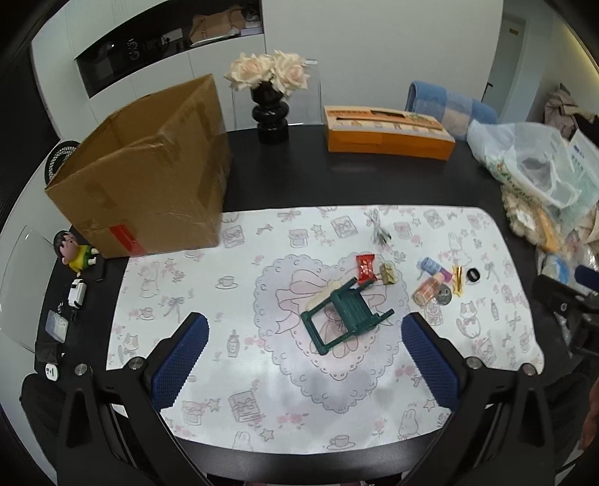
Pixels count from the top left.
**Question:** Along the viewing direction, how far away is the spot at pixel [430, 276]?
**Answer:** Close to 0.327 m.

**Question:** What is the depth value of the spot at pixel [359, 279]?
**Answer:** Approximately 0.326 m.

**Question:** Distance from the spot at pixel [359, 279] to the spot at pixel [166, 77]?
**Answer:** ~1.437 m

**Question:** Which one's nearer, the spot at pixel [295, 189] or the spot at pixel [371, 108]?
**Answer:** The nearer one is the spot at pixel [295, 189].

